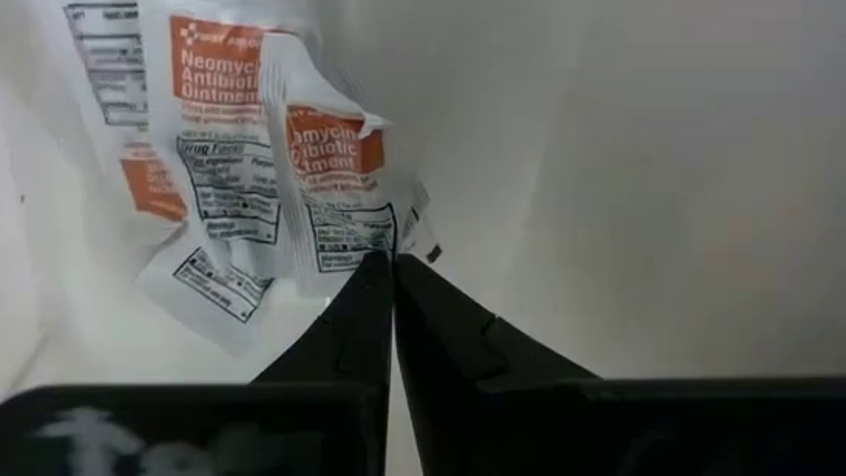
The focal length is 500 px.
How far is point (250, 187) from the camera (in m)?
0.108
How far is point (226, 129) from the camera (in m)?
0.099
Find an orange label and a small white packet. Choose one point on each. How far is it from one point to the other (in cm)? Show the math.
Orange label: pixel (328, 150), depth ≈ 10.1 cm
Small white packet: pixel (207, 19), depth ≈ 8.8 cm
Offset across the image ≈ 3.0 cm
Depth offset = 10.1 - 8.8 = 1.3 cm
Straight-line distance = sqrt(offset across the image^2 + depth offset^2) = sqrt(3.0^2 + 1.3^2) = 3.3 cm
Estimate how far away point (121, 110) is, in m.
0.098
